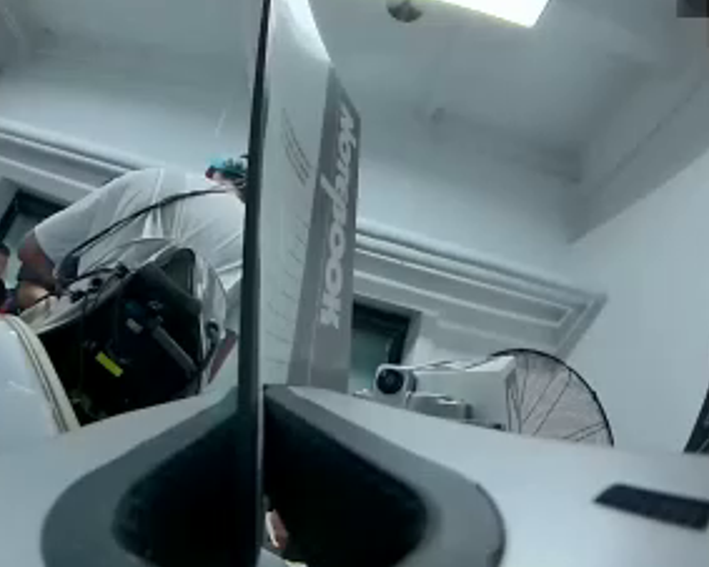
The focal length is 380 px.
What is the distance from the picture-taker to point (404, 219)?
8.027ft

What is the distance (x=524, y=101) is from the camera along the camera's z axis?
94.33 inches

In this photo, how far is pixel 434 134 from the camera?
8.613 ft

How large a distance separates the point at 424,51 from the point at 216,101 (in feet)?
4.864

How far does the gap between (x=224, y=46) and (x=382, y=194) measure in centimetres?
159.4

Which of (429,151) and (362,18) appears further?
(429,151)

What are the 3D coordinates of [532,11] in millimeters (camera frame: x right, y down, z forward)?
(878, -1151, 1429)

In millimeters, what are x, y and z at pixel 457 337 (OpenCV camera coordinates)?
(714, 380, 2753)

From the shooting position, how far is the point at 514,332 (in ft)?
9.298

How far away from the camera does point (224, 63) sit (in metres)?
2.439

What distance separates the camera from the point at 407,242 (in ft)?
7.734

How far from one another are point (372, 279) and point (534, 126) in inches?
63.56

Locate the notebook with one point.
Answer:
(291,176)

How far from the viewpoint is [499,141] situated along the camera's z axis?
2.723 meters

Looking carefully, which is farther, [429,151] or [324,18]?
[429,151]

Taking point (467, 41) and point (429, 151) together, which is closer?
point (467, 41)

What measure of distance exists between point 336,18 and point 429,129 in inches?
40.80

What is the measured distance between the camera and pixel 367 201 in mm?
2419
